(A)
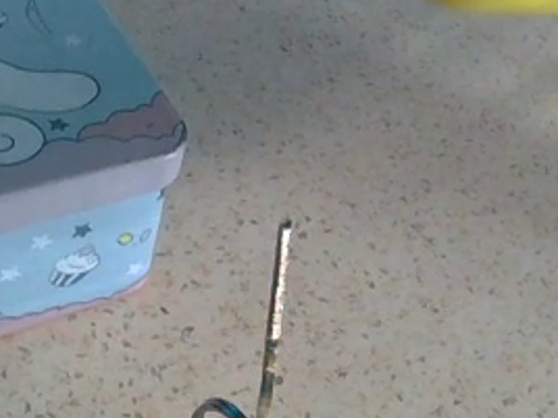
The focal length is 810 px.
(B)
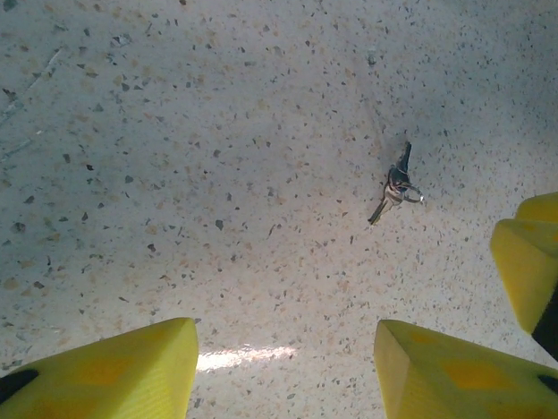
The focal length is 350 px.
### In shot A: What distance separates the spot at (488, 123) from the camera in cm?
43 cm.

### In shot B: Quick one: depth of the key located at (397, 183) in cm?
20 cm.

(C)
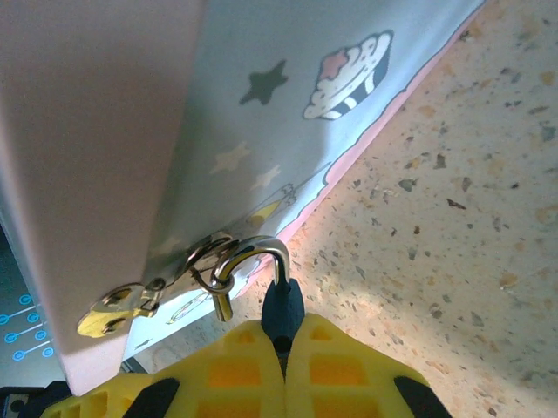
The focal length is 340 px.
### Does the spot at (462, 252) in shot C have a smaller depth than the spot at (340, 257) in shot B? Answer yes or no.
Yes.

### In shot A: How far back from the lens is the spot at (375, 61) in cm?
44 cm.

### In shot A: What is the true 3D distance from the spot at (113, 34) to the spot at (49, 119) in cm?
5 cm.

